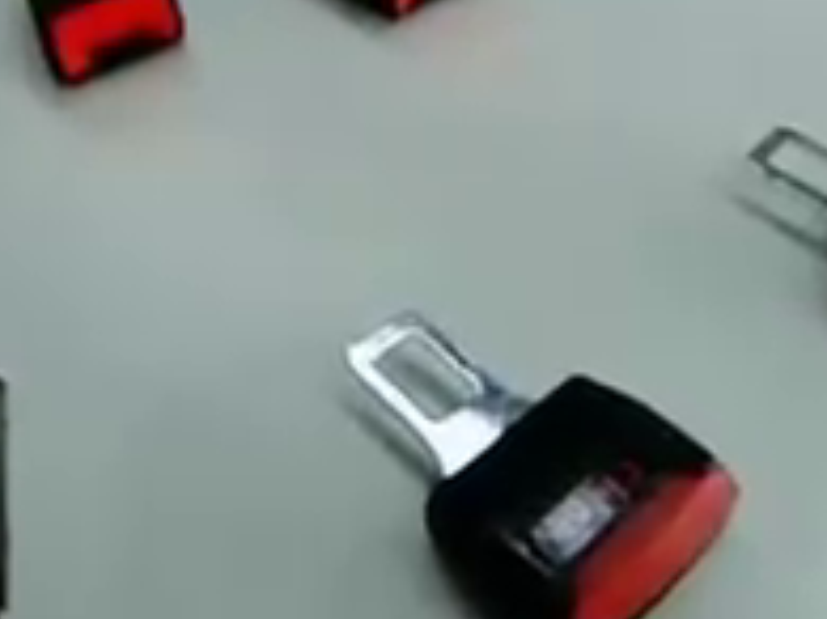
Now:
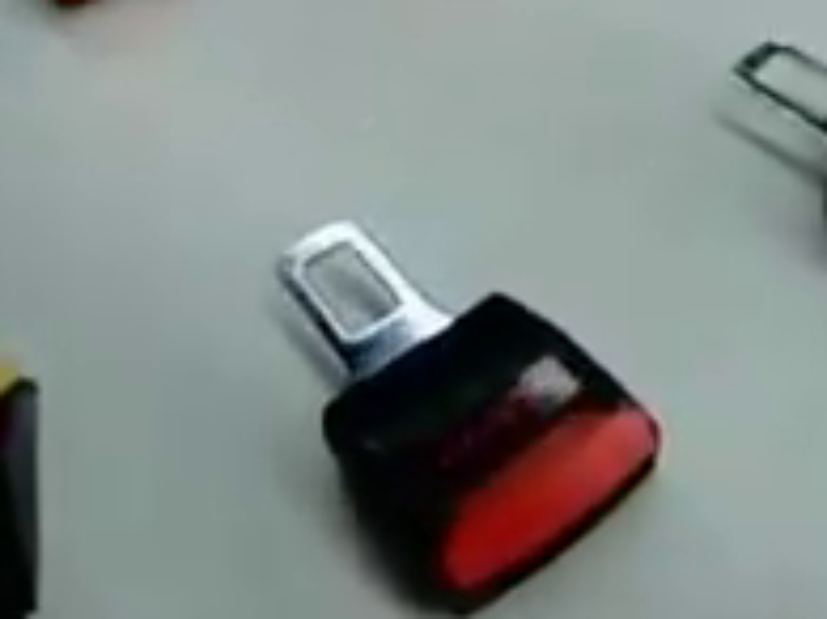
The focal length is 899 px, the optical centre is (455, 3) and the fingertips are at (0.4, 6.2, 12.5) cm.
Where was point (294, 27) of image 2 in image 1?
[306, 113]
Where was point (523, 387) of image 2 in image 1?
[620, 461]
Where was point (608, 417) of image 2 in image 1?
[699, 481]
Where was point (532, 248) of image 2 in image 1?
[571, 322]
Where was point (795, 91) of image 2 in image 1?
[806, 174]
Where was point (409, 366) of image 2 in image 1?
[504, 451]
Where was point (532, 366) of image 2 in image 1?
[624, 440]
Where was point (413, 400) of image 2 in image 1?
[516, 482]
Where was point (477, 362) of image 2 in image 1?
[569, 441]
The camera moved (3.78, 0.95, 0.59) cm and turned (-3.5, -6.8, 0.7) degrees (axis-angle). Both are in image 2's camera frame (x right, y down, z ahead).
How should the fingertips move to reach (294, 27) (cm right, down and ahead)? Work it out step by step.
In image 1: (306, 113)
Lens distortion: small
Corrected for the turn = (306, 113) rotated by (3.5, 6.8, -0.7) degrees = (416, 58)
Parallax in x = 416 - 294 = 122 px
Pixels from centre = 416 - 455 = -39 px
Depth = (focal length * move right - pixels from centre * move ahead) / parallax = (899 * 3.78 - (-39) * 0.59) / 122 = (3398.22 - (-23.01)) / 122 = 3421.23 / 122 = 28.0 cm
Right of the camera = (x - centre x) * depth / focal length = (294 - 455) * 28.0 / 899 = -5.0 cm
Down from the camera = (y - centre y) * depth / focal length = (27 - 3) * 28.0 / 899 = 0.7 cm
From the fingertips = (right, down, depth) - fingertips = (-5.0, 0.7, 28.0) - (0.4, 6.2, 12.5) = (-5.4, -5.5, 15.5) cm
Between the fingers? no
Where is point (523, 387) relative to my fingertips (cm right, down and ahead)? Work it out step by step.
In image 1: (620, 461)
Lens distortion: large, but it mostly cancels out here
Corrected for the turn = (620, 461) rotated by (3.5, 6.8, -0.7) degrees = (732, 403)
Parallax in x = 732 - 523 = 209 px
Pixels from centre = 732 - 455 = 277 px
Depth = (focal length * move right - pixels from centre * move ahead) / parallax = (899 * 3.78 - 277 * 0.59) / 209 = (3398.22 - 163.43) / 209 = 3234.79 / 209 = 15.5 cm
Right of the camera ≈ 1.3 cm
Down from the camera ≈ 7.1 cm
From the fingertips = (right, down, depth) - fingertips = (1.3, 7.1, 15.5) - (0.4, 6.2, 12.5) = (0.9, 0.9, 3.0) cm
Between the fingers? no
